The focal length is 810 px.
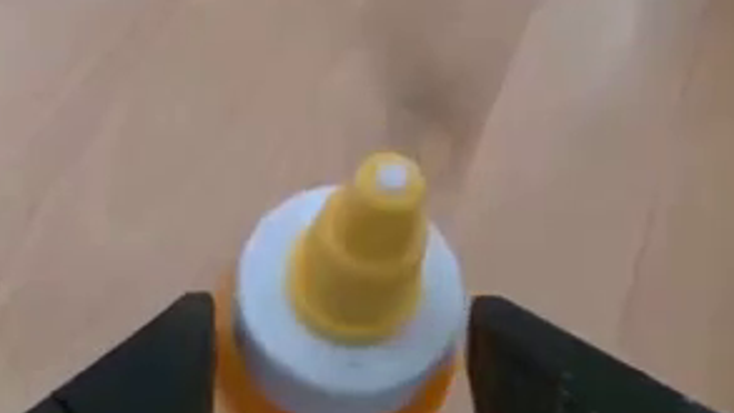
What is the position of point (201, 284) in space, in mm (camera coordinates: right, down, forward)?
(-35, 17, 171)

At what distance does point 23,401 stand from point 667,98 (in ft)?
0.547

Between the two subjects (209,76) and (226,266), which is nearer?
(226,266)

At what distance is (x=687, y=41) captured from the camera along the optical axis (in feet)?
0.732

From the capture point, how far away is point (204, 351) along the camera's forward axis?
0.093 m

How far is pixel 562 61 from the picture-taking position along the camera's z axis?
21.4 cm

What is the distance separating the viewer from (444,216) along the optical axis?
0.188 meters

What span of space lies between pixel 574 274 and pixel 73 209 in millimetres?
111

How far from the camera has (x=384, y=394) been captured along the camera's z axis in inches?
3.99

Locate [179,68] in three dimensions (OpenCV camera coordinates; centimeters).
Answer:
(-4.6, -3.3, 19.4)

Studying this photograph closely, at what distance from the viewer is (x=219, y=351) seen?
0.356 ft

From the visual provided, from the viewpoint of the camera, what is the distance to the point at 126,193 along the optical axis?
6.97 inches

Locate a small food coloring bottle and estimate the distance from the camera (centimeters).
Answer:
(336,359), 10.0 centimeters

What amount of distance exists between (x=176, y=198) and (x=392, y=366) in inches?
3.64

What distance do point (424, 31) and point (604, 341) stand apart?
87 millimetres

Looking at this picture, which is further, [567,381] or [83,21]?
[83,21]

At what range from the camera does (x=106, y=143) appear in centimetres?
18.2

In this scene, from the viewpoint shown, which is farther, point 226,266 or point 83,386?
point 226,266
